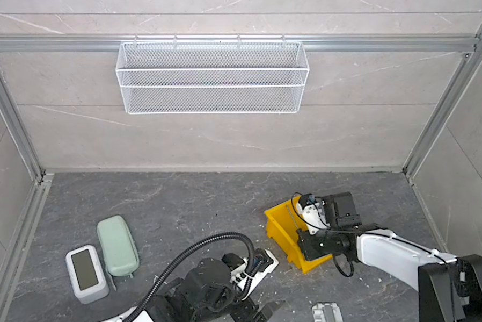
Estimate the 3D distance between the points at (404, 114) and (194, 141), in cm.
61.2
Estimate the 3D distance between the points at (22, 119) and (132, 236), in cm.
47.2
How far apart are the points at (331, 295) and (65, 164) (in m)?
0.890
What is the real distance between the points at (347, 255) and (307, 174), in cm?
51.6
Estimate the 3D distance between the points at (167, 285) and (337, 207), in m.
0.384
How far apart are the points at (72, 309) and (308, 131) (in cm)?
81.2
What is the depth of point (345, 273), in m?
0.851
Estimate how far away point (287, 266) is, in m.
1.016
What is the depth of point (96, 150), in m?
1.222
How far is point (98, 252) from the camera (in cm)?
101.7
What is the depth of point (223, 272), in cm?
61.3
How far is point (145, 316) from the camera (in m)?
0.579
